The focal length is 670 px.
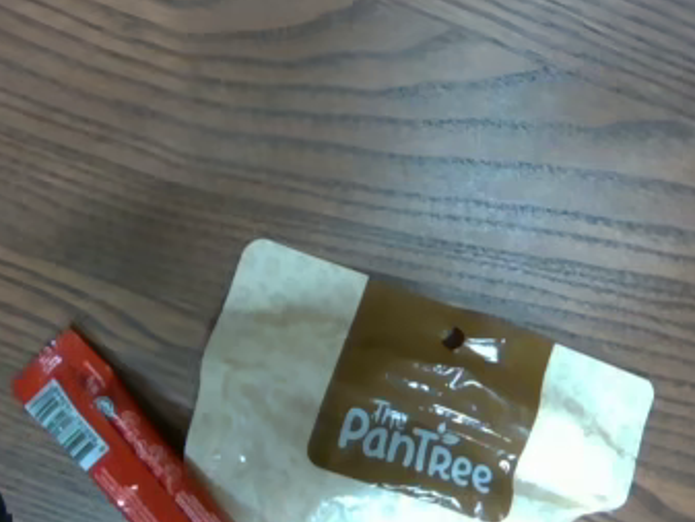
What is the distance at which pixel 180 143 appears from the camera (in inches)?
9.00

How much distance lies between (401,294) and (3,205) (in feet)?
0.458

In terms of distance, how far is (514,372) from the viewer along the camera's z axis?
22.5 cm

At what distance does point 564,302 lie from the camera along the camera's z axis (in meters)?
0.236

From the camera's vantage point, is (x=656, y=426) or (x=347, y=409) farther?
(x=656, y=426)

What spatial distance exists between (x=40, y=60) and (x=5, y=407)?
12.2 cm

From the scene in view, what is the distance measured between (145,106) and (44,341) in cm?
9.0

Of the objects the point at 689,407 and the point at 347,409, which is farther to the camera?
the point at 689,407

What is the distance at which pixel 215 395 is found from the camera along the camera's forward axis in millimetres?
226

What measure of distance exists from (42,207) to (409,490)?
0.156 meters

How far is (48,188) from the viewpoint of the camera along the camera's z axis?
9.05 inches

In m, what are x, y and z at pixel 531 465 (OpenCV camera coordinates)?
(0.062, 0.069, 0.222)

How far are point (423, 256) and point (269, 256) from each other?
5.4 cm

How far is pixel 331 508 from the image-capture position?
0.216m

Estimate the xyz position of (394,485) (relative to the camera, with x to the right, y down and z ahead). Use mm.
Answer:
(15, 73, 214)

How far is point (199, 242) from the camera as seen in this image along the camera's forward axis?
232mm

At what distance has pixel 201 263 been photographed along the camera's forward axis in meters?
0.233

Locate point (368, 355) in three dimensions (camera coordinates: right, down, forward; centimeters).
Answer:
(0.7, 3.2, 22.2)

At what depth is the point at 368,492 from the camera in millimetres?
214

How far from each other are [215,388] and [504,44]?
151mm
